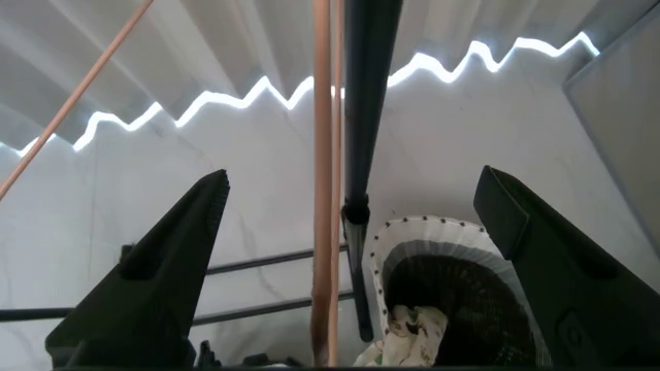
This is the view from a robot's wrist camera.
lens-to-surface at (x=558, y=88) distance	1.181 m
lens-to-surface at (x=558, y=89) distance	1.181 m
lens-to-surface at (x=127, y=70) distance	0.953 m
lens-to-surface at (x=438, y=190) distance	1.098 m
